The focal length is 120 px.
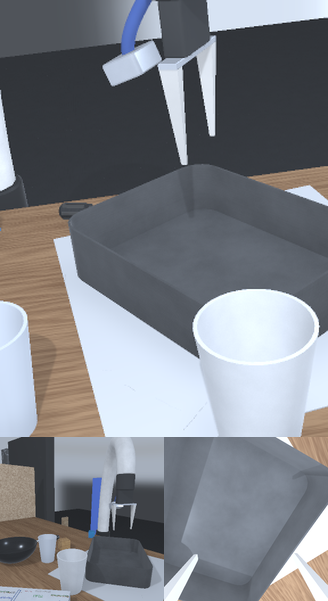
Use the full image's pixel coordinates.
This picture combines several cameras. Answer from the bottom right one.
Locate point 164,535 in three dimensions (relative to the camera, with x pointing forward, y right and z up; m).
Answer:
(0.229, -0.157, -0.032)

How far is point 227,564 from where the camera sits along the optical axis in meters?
0.26

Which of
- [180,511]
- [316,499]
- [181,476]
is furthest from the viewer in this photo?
[180,511]

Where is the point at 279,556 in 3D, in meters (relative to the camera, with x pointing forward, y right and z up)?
(0.200, 0.058, -0.064)

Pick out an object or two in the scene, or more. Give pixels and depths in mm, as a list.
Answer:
- bin (226, 513): 216 mm

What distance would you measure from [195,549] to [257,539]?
130mm

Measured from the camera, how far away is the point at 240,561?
25.6cm

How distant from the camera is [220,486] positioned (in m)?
0.20

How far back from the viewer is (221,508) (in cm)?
21.3

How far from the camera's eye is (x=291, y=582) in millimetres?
288

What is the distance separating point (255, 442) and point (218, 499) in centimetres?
10.4

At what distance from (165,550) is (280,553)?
0.744ft

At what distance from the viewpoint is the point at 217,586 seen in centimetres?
25.6

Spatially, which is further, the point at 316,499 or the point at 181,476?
the point at 181,476

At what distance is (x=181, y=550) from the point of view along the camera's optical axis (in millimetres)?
242

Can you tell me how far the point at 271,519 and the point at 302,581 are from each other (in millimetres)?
188

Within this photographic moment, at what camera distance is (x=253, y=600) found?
22.6 centimetres
